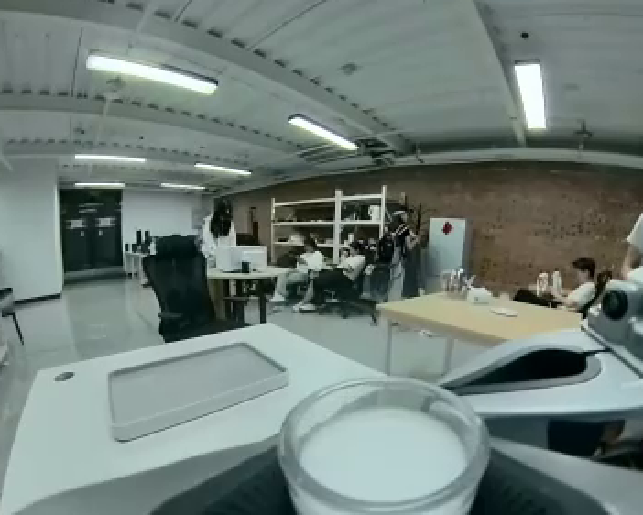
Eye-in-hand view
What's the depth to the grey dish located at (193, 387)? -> 0.42 m.
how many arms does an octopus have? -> an octopus has eight arms.
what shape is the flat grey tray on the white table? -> a rectangle with rounded corners
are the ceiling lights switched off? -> no, they're on
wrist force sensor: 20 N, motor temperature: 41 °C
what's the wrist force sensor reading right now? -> 20 N
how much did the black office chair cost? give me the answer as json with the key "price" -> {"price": "can't tell from the photo"}
